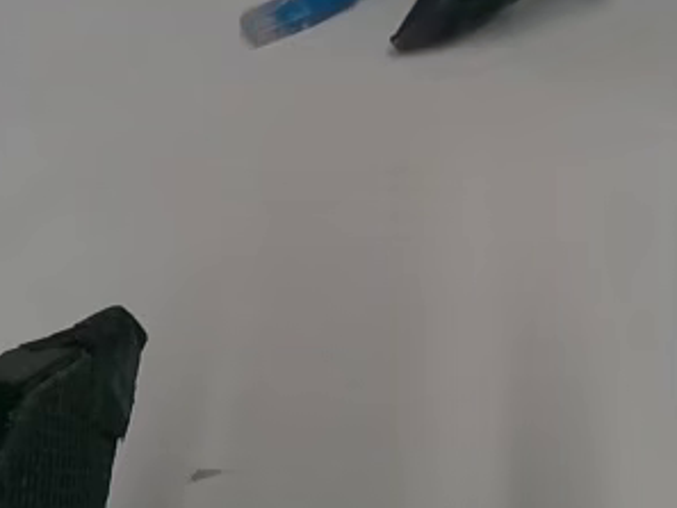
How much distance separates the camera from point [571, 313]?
About 8.5 inches from the camera.
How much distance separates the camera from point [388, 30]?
About 11.3 inches from the camera.
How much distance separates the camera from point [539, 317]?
About 8.5 inches from the camera.
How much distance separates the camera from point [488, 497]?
About 7.3 inches from the camera.
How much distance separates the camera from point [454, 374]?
About 8.1 inches from the camera.
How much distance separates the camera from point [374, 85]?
About 10.6 inches from the camera.
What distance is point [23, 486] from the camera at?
Estimated at 2.9 inches.
